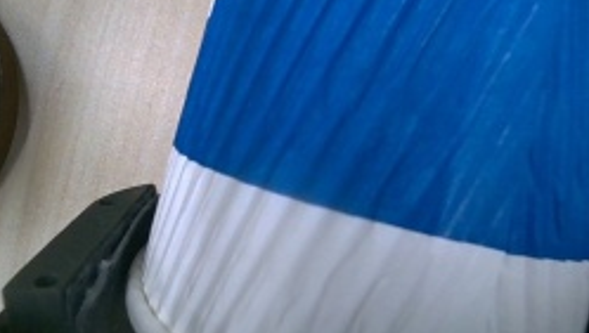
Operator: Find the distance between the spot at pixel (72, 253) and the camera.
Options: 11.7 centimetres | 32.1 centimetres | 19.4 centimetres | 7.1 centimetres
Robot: 7.1 centimetres
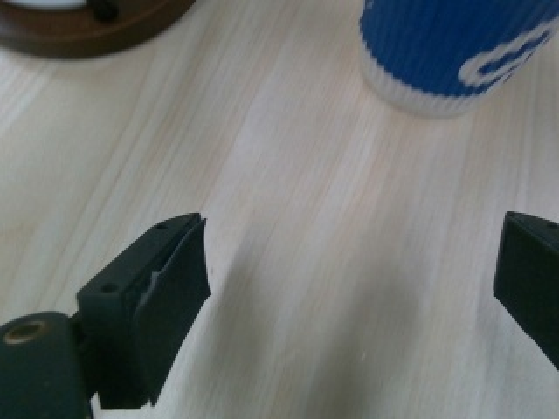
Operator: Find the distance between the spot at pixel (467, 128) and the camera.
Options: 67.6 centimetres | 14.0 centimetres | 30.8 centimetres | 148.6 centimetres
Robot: 14.0 centimetres
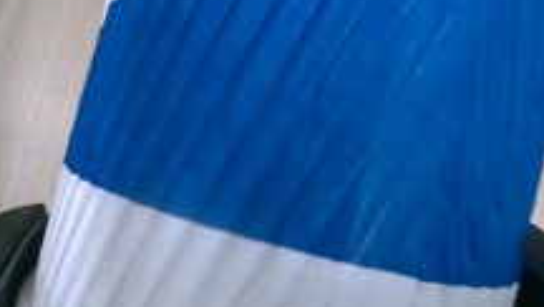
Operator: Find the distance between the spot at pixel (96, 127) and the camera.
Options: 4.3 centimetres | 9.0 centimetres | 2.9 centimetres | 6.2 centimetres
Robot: 6.2 centimetres
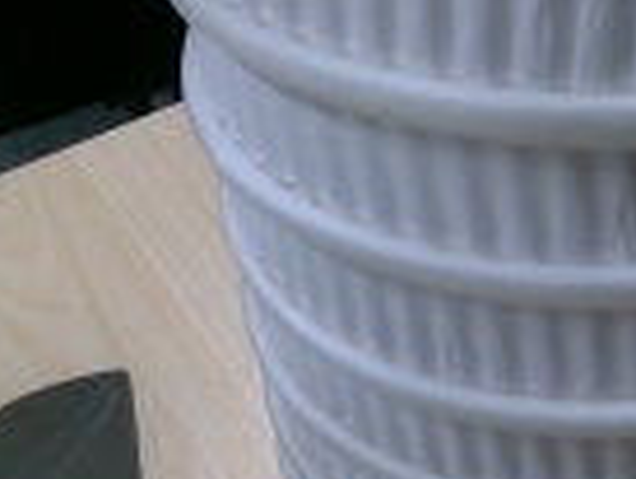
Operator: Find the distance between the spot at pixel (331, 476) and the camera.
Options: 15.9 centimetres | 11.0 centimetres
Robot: 11.0 centimetres
